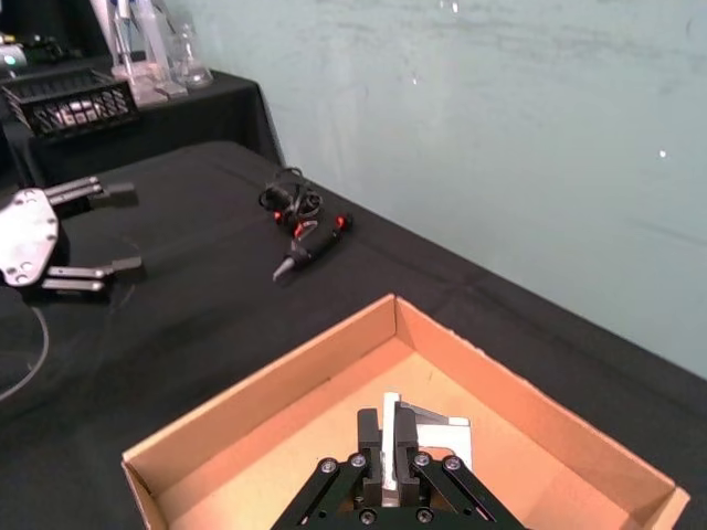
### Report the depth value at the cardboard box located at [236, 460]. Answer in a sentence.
From the lens, the cardboard box located at [236, 460] is about 27 centimetres away.

